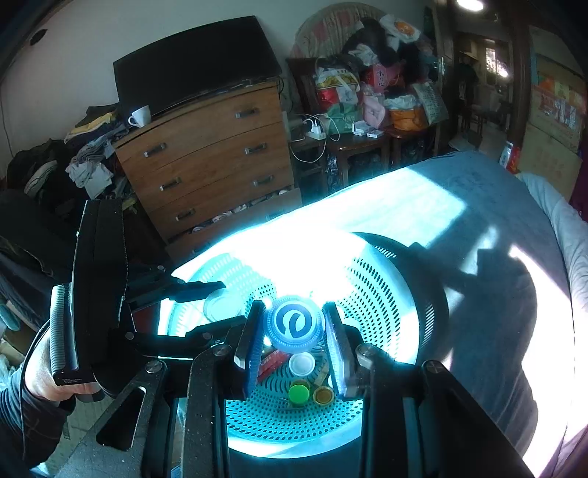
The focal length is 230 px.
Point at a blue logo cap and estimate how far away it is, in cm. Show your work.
Position in the image: (294, 322)
Edge pixels: (294, 295), (294, 353)
Span in the image = 353 - 295 = 58 px
True span ≈ 3.0 cm
Depth = focal length × true span / span in the image = 230 × 3.0 / 58 = 11.9 cm
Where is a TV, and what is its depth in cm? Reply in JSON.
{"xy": [215, 62], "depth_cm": 81.3}
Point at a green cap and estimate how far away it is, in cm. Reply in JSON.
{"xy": [298, 394], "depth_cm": 26.6}
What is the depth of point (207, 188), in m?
1.012
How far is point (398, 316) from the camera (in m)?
0.262
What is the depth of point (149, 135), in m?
0.729
